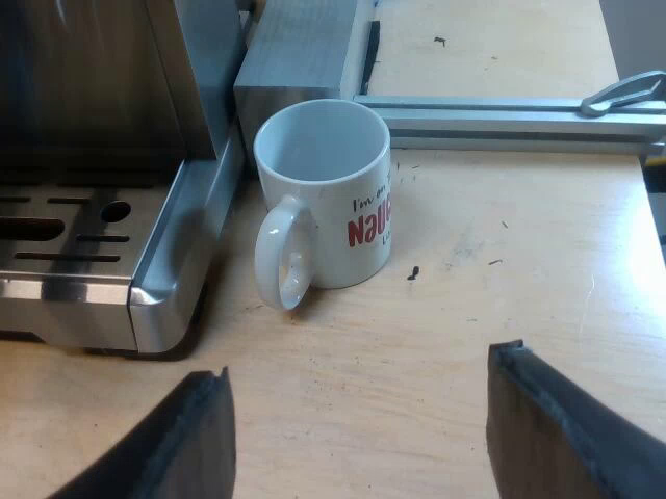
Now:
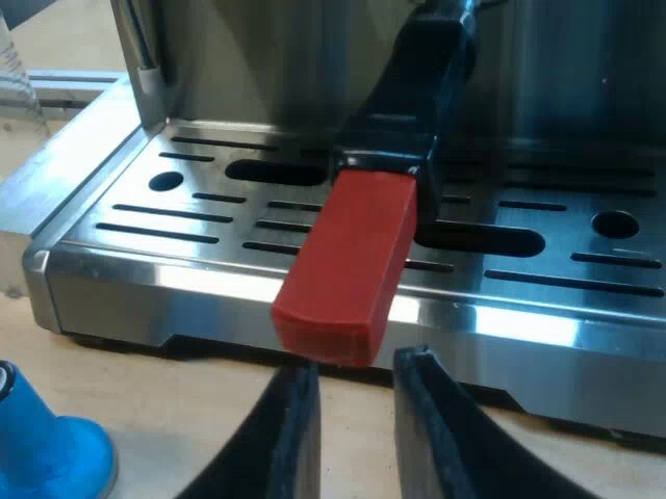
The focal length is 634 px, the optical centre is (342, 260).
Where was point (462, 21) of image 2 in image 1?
out of view
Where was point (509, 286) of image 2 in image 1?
[26, 263]
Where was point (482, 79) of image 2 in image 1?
[33, 108]
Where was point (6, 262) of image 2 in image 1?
out of view
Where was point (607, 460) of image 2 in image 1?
[112, 367]
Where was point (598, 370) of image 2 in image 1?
[76, 312]
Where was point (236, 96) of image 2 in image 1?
out of view
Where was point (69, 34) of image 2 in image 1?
out of view
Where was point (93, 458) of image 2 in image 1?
out of view
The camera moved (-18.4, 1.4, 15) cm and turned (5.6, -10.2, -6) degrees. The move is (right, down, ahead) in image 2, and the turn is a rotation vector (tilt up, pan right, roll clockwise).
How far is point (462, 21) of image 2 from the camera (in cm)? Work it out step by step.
Match in image 1: out of view, so can't triangulate
Estimated depth ≈ 19.6 cm
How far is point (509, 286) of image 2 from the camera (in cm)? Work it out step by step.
Match in image 1: (26, 263)
Lens distortion: small
With the camera's turn undone = (26, 263) rotated by (-5.6, 10.2, 6) degrees = (154, 298)
Shift in x = 154 − 509 = -355 px
Pixels from centre = 154 − 342 = -188 px
Depth = (focal length × move right − pixels from centre × move ahead) / shift = (634 × (-18.4) − (-188) × 15) / (-355) = (-11665.6 − (-2820)) / (-355) = -8845.6 / (-355) = 24.9 cm
